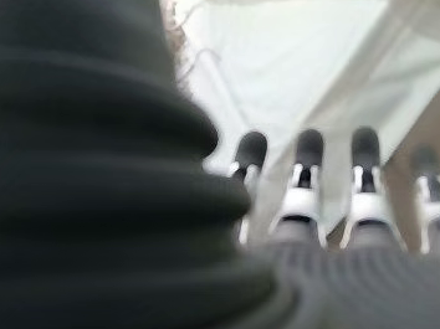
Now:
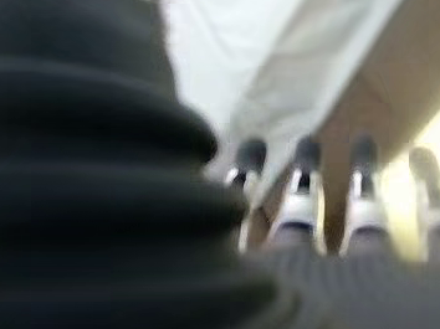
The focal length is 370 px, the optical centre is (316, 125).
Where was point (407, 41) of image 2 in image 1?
out of view
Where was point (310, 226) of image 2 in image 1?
on the gripper
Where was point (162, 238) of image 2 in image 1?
on the gripper
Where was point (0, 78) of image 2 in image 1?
on the gripper
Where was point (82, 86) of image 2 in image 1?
on the gripper
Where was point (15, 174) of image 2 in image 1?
on the gripper
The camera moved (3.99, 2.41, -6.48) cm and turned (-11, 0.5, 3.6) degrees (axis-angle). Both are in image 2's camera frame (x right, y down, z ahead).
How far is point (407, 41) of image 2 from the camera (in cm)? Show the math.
Same point in image 1: out of view, so can't triangulate
Depth by eye ≈ 60.9 cm
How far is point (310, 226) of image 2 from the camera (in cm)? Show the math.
Same point in image 1: it moves with the camera, so can't triangulate
Depth by eye ≈ 14.6 cm
